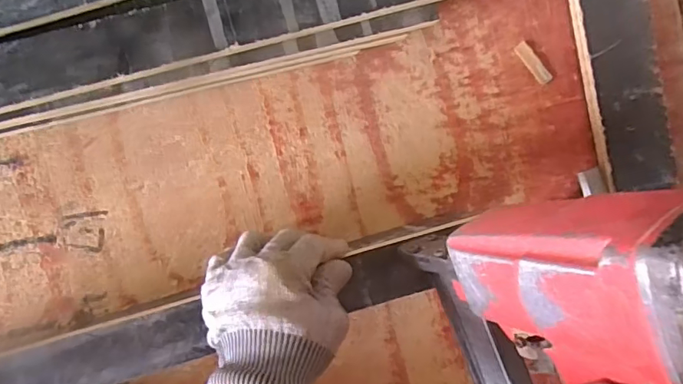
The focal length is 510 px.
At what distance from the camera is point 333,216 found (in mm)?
480

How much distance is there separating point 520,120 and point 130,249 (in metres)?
0.391

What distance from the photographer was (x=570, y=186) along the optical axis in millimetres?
530

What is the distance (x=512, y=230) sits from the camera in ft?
0.929

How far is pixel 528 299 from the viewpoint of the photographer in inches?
10.66

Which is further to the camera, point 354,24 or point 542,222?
point 354,24

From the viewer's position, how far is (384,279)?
0.429 meters

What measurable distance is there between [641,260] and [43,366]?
1.302 ft

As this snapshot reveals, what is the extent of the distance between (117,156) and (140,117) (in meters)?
0.041

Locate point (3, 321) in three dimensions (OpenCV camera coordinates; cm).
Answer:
(-30.1, 11.5, 42.1)

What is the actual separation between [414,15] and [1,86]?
334 mm

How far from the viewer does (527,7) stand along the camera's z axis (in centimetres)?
51.1

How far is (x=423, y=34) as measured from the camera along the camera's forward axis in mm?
493

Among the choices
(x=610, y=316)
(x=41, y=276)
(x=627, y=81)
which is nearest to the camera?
(x=610, y=316)

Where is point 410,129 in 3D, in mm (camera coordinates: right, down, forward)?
(63, -59, 494)

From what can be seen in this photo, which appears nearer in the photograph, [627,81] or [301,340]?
[301,340]

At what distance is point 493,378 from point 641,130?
30.1cm

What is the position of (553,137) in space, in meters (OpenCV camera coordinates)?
(0.206, -0.053, 0.529)

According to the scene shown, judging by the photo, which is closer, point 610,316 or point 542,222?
point 610,316

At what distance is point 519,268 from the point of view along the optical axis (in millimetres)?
269

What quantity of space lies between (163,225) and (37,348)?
0.461 feet

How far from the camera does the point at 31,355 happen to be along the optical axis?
0.368 m

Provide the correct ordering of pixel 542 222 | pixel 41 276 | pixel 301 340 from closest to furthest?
pixel 542 222 < pixel 301 340 < pixel 41 276
